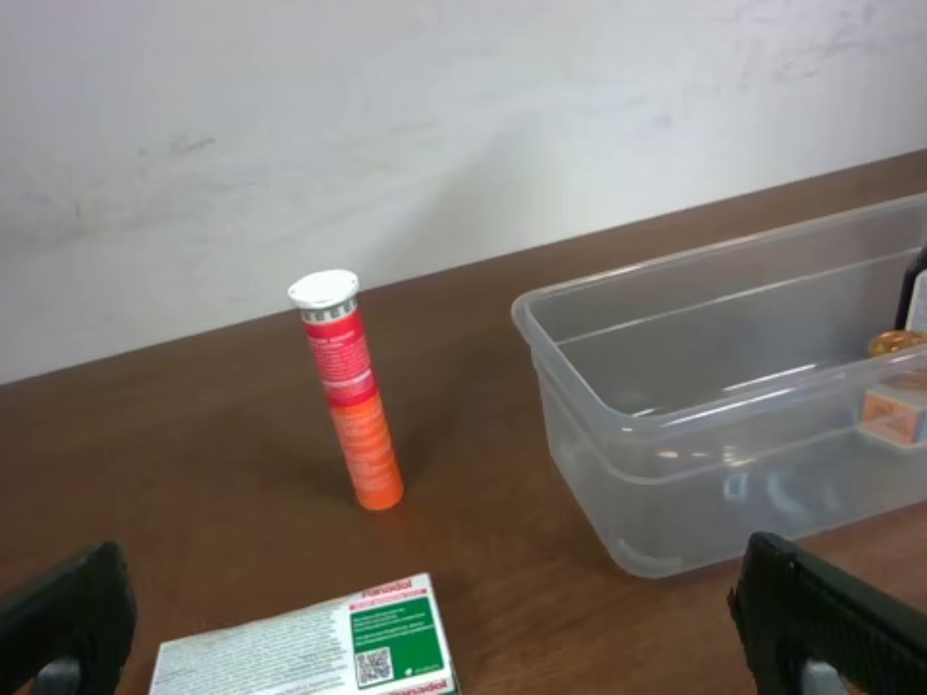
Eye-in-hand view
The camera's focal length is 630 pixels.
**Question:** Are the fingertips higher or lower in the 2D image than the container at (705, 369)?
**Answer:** lower

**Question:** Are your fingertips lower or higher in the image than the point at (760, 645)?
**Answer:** higher

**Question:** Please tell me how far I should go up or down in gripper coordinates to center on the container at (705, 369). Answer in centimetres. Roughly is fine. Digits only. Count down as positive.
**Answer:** +11

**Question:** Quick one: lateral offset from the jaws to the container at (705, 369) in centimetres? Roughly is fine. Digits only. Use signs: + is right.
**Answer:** +16

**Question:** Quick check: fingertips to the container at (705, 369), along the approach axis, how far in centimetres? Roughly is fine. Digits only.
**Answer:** 27

